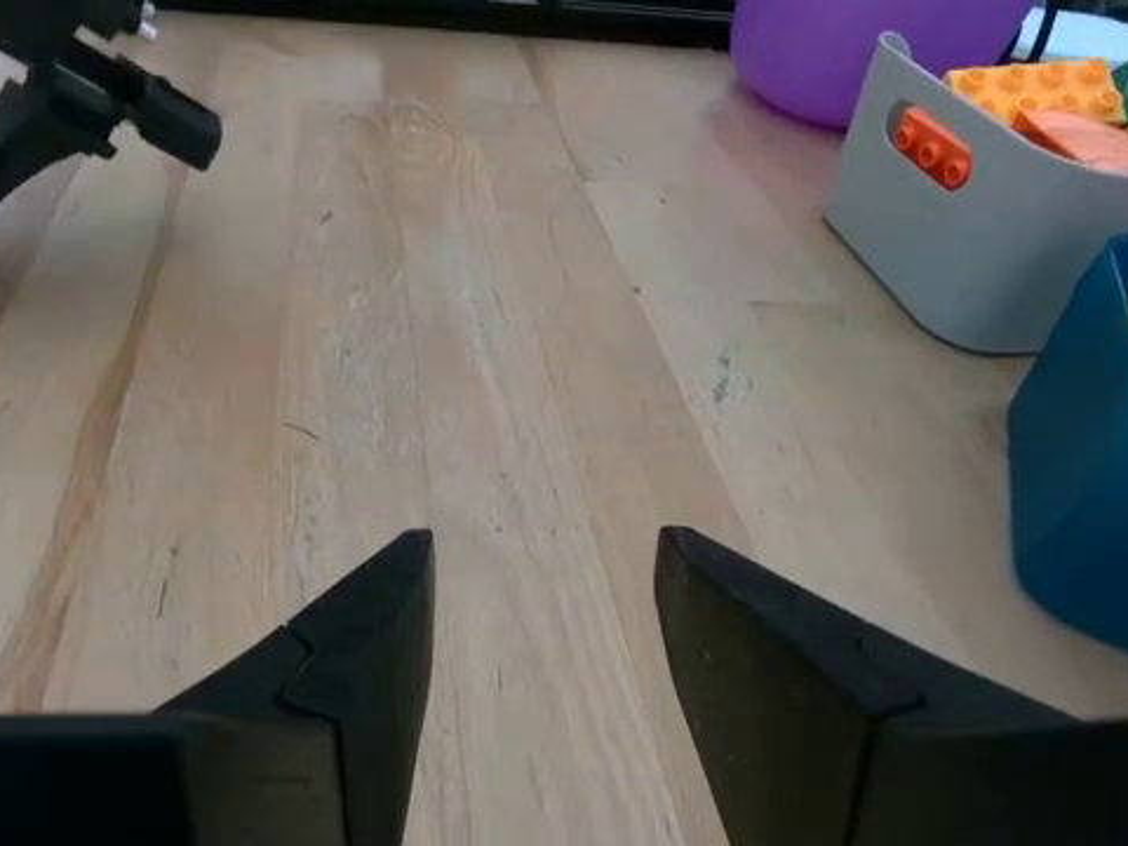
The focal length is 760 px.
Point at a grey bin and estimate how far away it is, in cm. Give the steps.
Location: (978, 250)
Endpoints: (949, 342), (1038, 148)
Apparent size = sqrt((1038 - 949)^2 + (342 - 148)^2) = 213 px
True size: about 7.9 cm
Depth = focal length * true size / apparent size = 760 * 7.9 / 213 = 28.2 cm
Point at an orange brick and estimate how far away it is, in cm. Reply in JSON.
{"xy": [1068, 85], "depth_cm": 31.2}
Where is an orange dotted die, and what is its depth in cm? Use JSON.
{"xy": [927, 142], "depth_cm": 30.3}
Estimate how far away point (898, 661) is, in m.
0.07
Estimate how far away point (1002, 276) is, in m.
0.28
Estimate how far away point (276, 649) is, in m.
0.07
